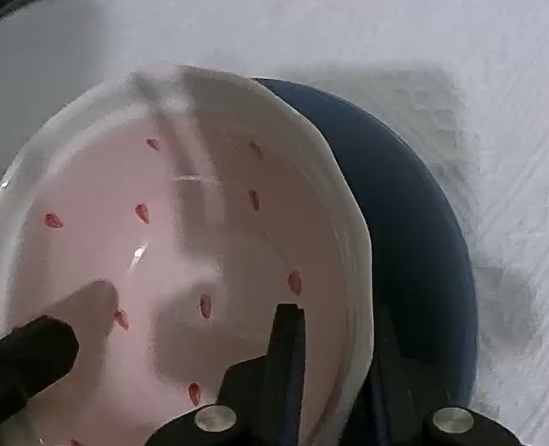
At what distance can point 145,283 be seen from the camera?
0.568 feet

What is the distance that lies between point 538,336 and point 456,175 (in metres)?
0.08

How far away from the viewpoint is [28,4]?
1.498ft

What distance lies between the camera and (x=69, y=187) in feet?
0.51

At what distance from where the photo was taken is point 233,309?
0.17 m

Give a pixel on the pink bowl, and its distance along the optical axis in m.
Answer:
(167, 271), 0.173 m

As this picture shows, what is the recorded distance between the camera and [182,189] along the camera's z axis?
0.17 metres

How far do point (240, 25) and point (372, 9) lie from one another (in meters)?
0.09

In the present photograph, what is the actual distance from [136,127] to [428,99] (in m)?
0.15

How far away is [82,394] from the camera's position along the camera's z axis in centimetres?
15.1

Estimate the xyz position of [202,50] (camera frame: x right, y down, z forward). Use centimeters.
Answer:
(-4.8, -10.9, 32.0)

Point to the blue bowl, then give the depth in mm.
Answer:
(422,236), 123 mm

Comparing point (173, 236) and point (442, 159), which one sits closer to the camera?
point (173, 236)

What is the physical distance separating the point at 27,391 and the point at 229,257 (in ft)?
0.25

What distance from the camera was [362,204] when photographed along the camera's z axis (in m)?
0.14

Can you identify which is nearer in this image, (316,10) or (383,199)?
(383,199)

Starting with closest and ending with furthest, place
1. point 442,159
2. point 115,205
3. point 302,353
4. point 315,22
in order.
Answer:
point 302,353 → point 115,205 → point 442,159 → point 315,22

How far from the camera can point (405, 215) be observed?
12.7 cm

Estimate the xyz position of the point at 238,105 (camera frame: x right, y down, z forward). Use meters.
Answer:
(-0.010, -0.031, 0.138)
